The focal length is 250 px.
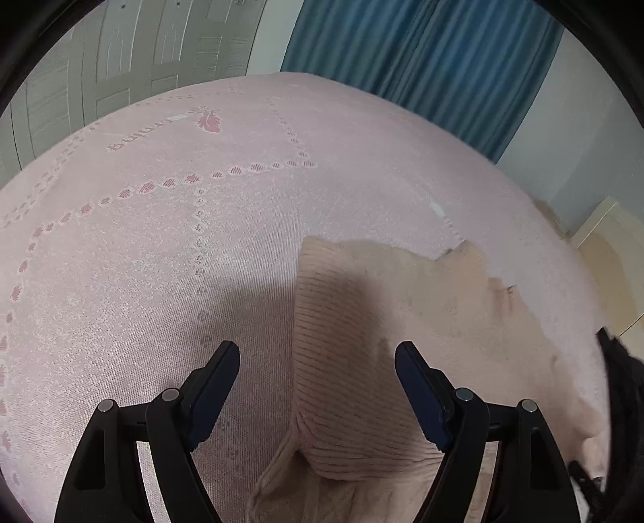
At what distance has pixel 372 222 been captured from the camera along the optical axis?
0.25 metres

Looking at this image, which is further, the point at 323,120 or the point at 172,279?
the point at 323,120

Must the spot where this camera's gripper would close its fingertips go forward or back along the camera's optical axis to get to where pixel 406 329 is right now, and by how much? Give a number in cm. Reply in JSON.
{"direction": "forward", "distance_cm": 3.4}

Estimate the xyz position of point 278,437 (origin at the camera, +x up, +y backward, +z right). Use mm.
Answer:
(-86, -114, -22)

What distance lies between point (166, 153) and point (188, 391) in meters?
0.30

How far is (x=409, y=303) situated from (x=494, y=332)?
11.0 cm

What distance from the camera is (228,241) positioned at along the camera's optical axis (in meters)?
0.19

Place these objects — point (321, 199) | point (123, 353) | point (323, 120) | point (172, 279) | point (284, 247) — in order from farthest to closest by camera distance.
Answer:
1. point (323, 120)
2. point (321, 199)
3. point (284, 247)
4. point (172, 279)
5. point (123, 353)

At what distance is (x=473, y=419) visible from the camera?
0.06 metres

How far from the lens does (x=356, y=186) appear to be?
292 millimetres

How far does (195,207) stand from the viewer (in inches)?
7.75

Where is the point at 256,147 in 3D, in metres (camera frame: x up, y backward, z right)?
(0.176, -0.291, -0.083)

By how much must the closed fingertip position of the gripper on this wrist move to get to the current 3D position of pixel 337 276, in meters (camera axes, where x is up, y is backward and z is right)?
(0.036, -0.017, 0.012)

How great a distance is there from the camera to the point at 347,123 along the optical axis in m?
0.47

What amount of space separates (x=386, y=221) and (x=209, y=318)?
207mm

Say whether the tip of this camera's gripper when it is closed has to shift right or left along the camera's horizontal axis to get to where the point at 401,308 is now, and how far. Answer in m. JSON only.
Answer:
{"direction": "right", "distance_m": 0.062}

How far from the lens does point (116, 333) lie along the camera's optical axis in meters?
0.12

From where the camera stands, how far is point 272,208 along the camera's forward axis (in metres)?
0.22

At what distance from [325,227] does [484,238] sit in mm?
286

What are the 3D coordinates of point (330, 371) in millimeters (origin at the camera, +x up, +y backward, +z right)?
(-47, -122, 6)

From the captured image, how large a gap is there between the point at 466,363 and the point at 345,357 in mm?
118

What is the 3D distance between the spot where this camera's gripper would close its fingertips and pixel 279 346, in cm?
3.0

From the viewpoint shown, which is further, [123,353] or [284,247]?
[284,247]

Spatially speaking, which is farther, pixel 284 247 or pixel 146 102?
pixel 146 102

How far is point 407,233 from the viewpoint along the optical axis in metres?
0.26

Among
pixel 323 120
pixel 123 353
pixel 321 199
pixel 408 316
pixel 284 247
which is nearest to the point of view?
pixel 123 353
